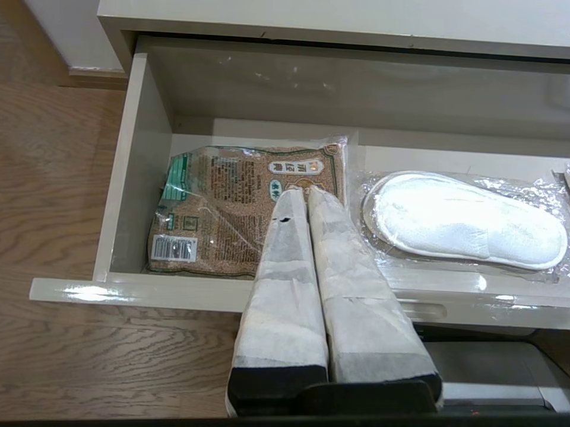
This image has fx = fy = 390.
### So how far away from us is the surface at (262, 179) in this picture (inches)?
21.2 inches

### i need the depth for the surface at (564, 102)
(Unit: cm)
51.9 centimetres

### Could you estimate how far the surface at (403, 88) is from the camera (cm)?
50.1 centimetres

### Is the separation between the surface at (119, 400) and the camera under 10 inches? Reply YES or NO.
NO

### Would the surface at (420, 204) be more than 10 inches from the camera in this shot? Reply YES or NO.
YES

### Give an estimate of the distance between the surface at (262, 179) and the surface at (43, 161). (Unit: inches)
29.6 inches

